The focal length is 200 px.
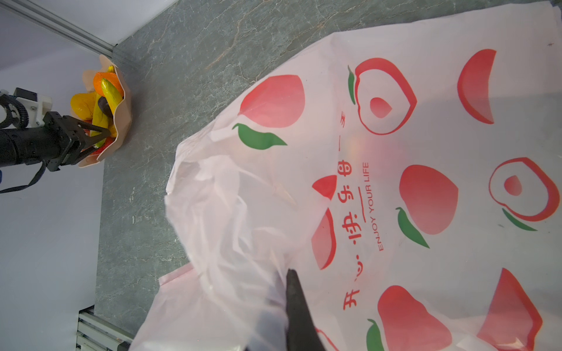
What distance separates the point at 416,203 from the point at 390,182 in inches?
1.24

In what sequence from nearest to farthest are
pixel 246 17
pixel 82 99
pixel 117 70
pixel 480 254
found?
pixel 480 254, pixel 246 17, pixel 117 70, pixel 82 99

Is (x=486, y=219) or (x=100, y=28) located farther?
(x=100, y=28)

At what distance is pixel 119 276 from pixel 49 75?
1.686 ft

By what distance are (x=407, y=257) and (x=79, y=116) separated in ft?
2.43

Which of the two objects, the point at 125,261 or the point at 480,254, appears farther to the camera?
the point at 125,261

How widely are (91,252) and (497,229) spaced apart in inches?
33.42

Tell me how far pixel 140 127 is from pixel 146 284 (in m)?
0.34

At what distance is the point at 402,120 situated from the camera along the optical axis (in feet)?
0.71

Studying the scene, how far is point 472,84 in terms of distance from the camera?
0.640ft

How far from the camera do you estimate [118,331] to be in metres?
0.45

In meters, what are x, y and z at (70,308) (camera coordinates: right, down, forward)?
(-0.557, 0.336, 0.522)

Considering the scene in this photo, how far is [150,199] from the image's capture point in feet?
1.42

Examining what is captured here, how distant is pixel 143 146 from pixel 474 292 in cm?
60.1

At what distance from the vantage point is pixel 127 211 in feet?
1.55

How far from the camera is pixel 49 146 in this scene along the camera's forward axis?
1.134 feet

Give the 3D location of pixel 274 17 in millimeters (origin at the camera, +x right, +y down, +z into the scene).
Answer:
(-10, -240, 325)

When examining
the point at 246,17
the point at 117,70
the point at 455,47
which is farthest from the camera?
the point at 117,70

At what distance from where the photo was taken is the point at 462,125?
19.6cm

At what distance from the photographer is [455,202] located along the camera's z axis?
0.634ft

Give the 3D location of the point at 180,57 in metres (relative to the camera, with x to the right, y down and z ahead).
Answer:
(-0.221, -0.237, 0.432)

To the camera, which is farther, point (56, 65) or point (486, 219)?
point (56, 65)

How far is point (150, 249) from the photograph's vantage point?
41.7 cm
